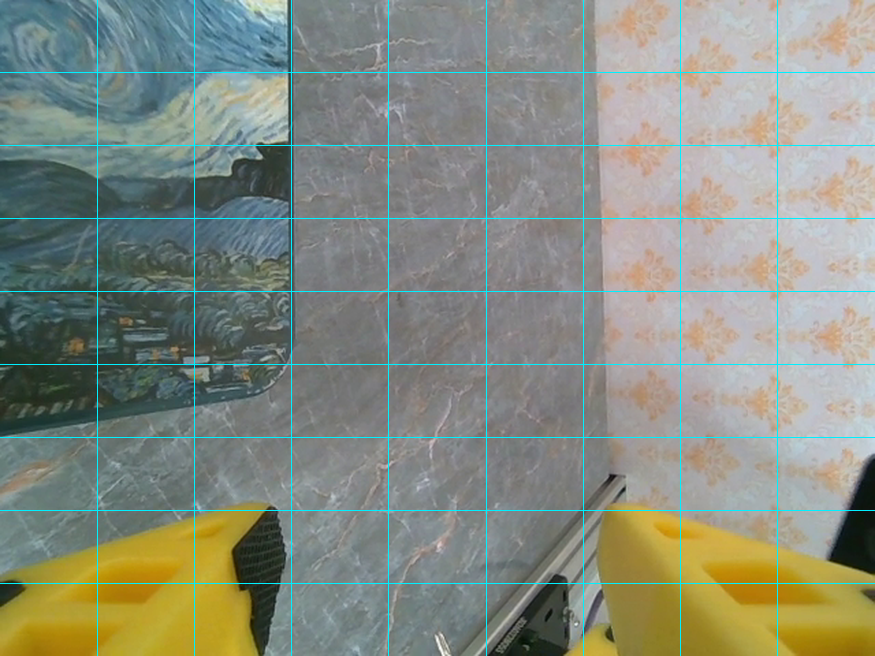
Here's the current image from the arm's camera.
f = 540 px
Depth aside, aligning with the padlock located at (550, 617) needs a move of 9.4 centimetres right and 33.4 centimetres down.
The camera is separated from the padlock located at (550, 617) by 44.0 centimetres.
